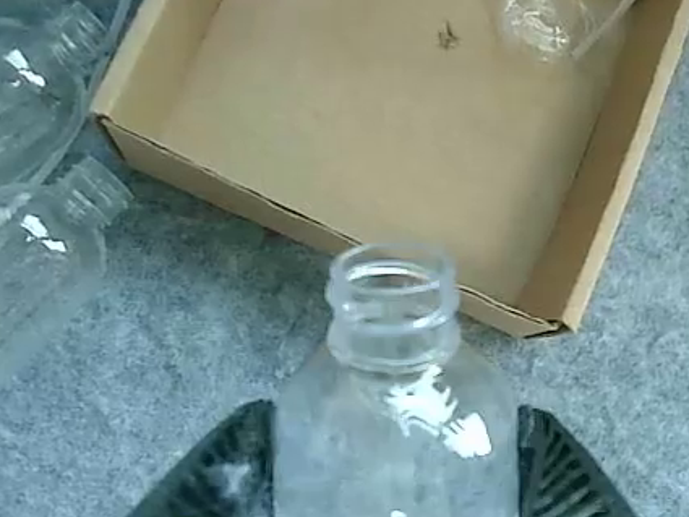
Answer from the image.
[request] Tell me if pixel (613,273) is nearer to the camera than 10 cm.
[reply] No
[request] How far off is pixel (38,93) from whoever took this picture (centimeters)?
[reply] 25.5 cm
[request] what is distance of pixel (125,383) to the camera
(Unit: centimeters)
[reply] 23.9 cm
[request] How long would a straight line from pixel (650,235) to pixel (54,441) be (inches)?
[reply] 8.4 in
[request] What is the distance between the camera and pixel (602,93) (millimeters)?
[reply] 269 mm
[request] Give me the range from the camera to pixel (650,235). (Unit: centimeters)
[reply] 26.2 cm
